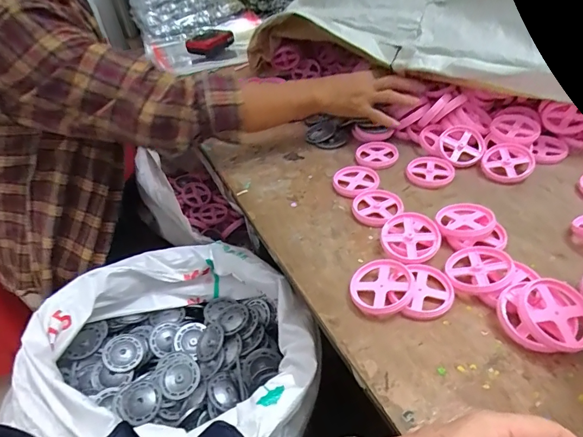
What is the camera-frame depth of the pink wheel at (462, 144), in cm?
58.0
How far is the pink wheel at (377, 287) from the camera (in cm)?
40.1
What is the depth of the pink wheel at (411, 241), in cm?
44.4
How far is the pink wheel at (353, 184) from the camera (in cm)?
55.9
